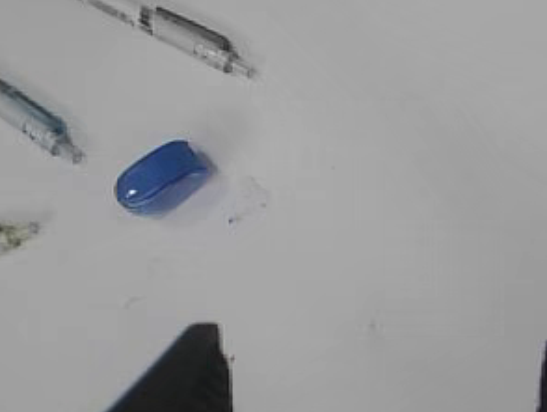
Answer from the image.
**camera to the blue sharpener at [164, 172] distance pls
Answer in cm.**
42.0 cm

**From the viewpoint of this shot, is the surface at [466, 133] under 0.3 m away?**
no

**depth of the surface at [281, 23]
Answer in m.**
0.448 m

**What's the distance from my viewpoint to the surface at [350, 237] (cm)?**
43.1 cm

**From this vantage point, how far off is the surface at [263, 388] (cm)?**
43.5 cm

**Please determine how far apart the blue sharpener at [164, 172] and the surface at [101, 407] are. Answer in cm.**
11.8 cm

